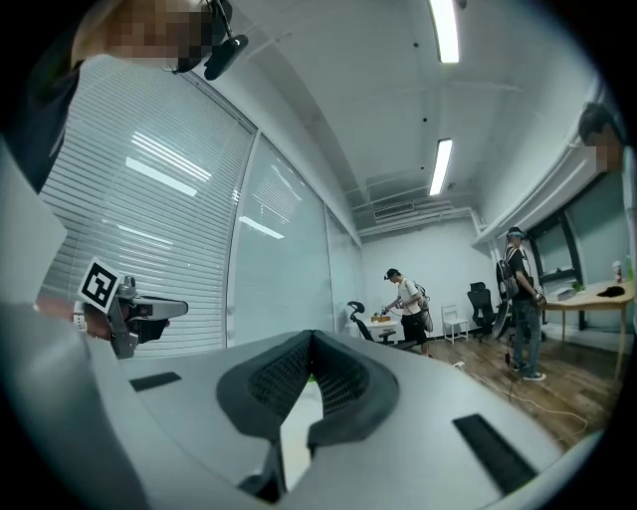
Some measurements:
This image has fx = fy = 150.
Prompt: Which is closer: the surface at (335, 261), the surface at (254, 247)? Return JSON.
Response: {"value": "surface at (254, 247)"}

Prompt: What's the additional depth of the surface at (392, 127) compared with the surface at (249, 200)? (Unit: centimetres) Return JSON.
Response: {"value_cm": 82}

Prompt: Would you say the surface at (340, 116) is behind the surface at (414, 152), depth-wise, from the camera's view? Return JSON.
Response: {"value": false}

Prompt: Quick check: how far is the surface at (340, 116) from the surface at (254, 247)? (Unit: centimetres) Return JSON.
Response: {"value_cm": 197}

Prompt: I'd like the distance from the camera to the surface at (439, 155). (Unit: centimetres) Return JSON.
Response: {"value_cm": 139}

Prompt: distance the surface at (392, 127) and the surface at (335, 261)
(Unit: centimetres) Return JSON.
Response: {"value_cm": 203}

